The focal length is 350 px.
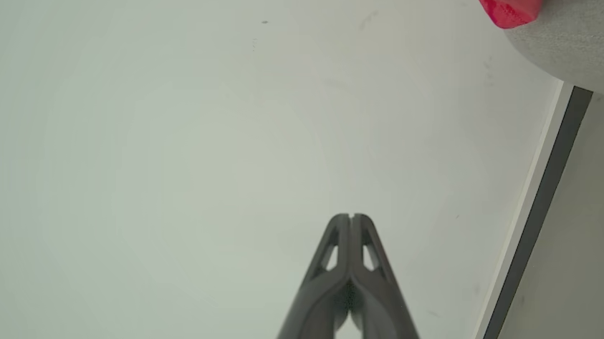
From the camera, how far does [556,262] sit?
650mm

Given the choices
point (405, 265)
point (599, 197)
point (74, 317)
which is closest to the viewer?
point (599, 197)

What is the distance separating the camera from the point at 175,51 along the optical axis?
2.055 feet

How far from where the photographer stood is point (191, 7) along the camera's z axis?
0.599 meters

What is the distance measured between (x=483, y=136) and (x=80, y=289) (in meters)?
0.923

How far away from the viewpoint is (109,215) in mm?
752

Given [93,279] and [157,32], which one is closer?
[157,32]

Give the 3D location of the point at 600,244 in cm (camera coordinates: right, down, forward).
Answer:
(53.4, 13.1, 54.0)

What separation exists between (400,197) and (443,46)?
0.283 m

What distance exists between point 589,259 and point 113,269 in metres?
0.973

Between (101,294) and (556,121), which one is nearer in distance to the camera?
(556,121)

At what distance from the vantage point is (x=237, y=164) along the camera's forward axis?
0.687 metres

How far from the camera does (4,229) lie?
786 millimetres

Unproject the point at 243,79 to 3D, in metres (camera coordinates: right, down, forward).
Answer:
(-0.097, -0.151, 0.631)

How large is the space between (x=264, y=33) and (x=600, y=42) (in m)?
0.487

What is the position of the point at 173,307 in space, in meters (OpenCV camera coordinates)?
(-0.298, 0.319, 0.825)

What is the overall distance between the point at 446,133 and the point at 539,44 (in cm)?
34.4

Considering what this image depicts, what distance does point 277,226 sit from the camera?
72.6 cm

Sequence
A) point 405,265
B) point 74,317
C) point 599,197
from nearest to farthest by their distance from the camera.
point 599,197
point 405,265
point 74,317

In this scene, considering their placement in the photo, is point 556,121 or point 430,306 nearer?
point 556,121

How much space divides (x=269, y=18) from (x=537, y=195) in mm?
599

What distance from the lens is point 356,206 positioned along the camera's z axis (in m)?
0.690

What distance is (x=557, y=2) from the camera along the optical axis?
0.239 meters
